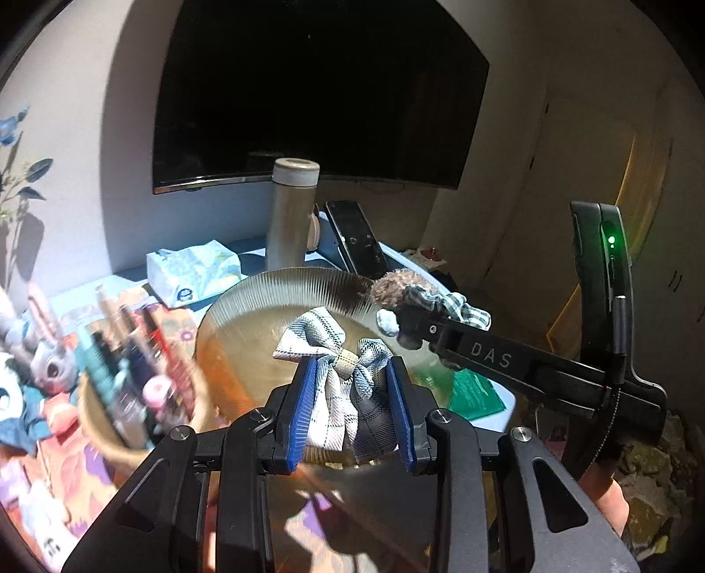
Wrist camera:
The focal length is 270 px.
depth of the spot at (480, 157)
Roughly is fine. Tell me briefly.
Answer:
Looks like 1181 millimeters.
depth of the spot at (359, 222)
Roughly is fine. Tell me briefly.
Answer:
Looks like 448 millimeters.
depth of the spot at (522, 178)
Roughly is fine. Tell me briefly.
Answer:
Looks like 1751 millimeters.
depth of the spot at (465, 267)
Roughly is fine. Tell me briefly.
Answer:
Looks like 1999 millimeters.
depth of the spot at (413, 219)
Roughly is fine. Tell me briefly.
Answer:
Looks like 1032 millimeters.
